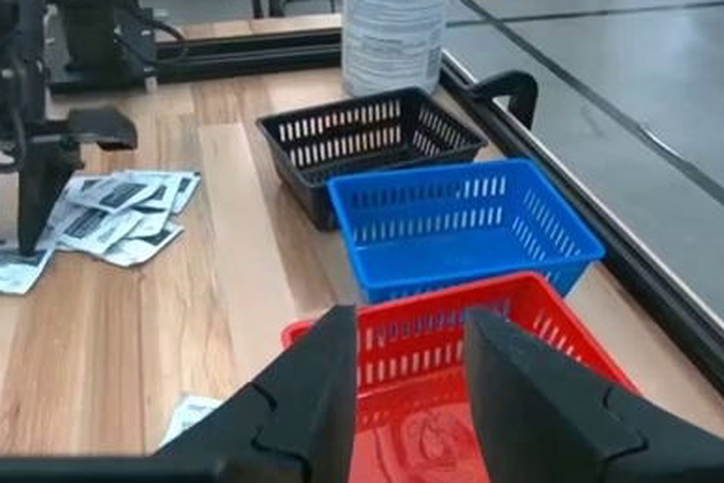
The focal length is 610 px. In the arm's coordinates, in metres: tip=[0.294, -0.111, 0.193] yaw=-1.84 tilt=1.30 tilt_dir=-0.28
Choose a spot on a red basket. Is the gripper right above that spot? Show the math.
Red basket: at (418, 470)
Spot straight below the gripper: below the image
Error right in the image: about 0.031 m
Error up in the image: about 0.099 m
Image right, in the arm's axes = (cos(yaw), sin(yaw)) = (cos(-1.84), sin(-1.84)) = (-0.266, -0.964)
Image up, in the arm's axes = (-sin(yaw), cos(yaw)) = (0.964, -0.266)
Move = error right * image right + error up * image up = 0.031 * (-0.266, -0.964) + 0.099 * (0.964, -0.266) = (0.087, -0.056) m
Goal = tip + move = (0.294, -0.111) + (0.087, -0.056) = (0.381, -0.167) m
Length of the move = sqrt(0.087^2 + (-0.056)^2) = 0.103 m
Lined up (within 0.02 m)? 0.103 >= 0.02, so no
